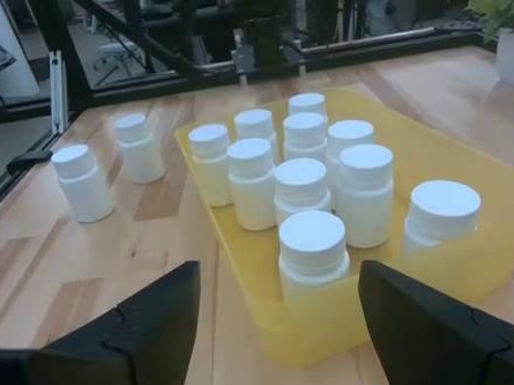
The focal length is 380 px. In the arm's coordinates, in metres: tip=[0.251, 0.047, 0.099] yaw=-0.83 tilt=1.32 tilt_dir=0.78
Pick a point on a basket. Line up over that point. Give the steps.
Basket: pixel (475, 250)
Going straight down, the gripper lands: below the picture
Error right in the picture ~ 0.104 m
Error up in the picture ~ 0.073 m
Picture right, in the arm's axes = (cos(yaw), sin(yaw)) = (cos(-0.83), sin(-0.83)) = (0.675, -0.738)
Picture up, in the arm's axes = (-sin(yaw), cos(yaw)) = (0.738, 0.675)
Move = error right * picture right + error up * picture up = 0.104 * (0.675, -0.738) + 0.073 * (0.738, 0.675) = (0.124, -0.027) m
Target = tip + move = (0.251, 0.047) + (0.124, -0.027) = (0.375, 0.020) m
Distance to move = sqrt(0.124**2 + (-0.027)**2) = 0.127 m
Lined up before the move (within 0.02 m)? 0.127 >= 0.02, so no
